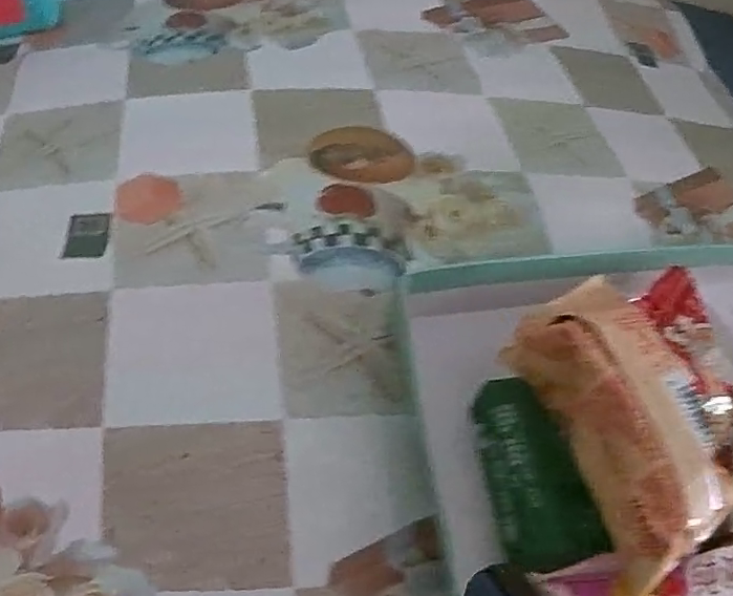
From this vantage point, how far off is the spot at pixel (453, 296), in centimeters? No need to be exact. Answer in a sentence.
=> Relative to the camera, the spot at pixel (453, 296) sits at a depth of 26 centimeters.
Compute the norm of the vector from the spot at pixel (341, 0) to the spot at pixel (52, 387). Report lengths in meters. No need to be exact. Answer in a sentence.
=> A string stretched from the spot at pixel (341, 0) to the spot at pixel (52, 387) would measure 0.30 meters.
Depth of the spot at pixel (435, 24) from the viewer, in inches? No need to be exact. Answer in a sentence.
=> The distance from the camera to the spot at pixel (435, 24) is 15 inches.
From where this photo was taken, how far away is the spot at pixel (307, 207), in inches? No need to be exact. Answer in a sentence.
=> The spot at pixel (307, 207) lies at roughly 11 inches from the camera.
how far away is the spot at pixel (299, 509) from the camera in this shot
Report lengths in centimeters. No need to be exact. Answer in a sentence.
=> Along the camera's viewing axis, the spot at pixel (299, 509) is 21 centimeters out.
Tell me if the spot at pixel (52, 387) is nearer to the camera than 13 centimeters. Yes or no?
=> No
